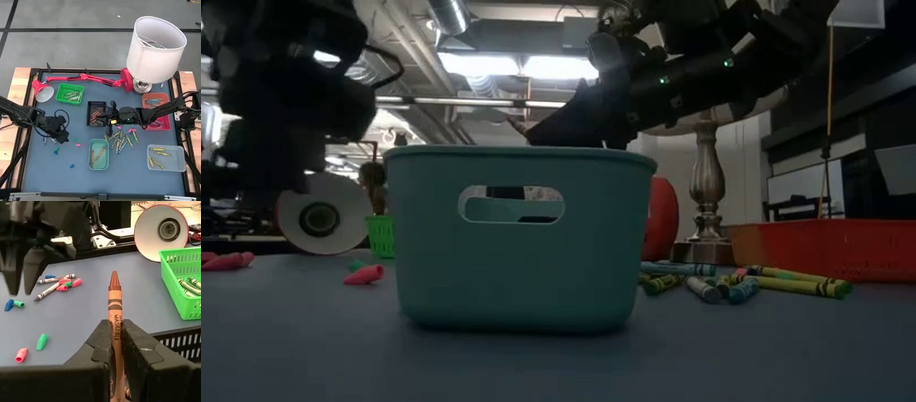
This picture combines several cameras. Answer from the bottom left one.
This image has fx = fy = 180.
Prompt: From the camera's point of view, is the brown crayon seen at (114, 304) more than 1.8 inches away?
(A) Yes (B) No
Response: (A) Yes

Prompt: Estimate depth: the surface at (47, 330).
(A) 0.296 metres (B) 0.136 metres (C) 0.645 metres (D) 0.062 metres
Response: (A) 0.296 metres

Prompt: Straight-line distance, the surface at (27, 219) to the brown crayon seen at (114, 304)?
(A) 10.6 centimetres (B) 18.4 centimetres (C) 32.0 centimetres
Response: (B) 18.4 centimetres

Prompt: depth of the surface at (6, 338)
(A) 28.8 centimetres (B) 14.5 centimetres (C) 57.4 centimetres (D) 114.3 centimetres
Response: (A) 28.8 centimetres

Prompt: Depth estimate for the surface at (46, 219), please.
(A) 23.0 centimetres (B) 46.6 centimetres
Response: (A) 23.0 centimetres

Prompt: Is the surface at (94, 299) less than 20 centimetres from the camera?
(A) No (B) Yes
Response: (A) No

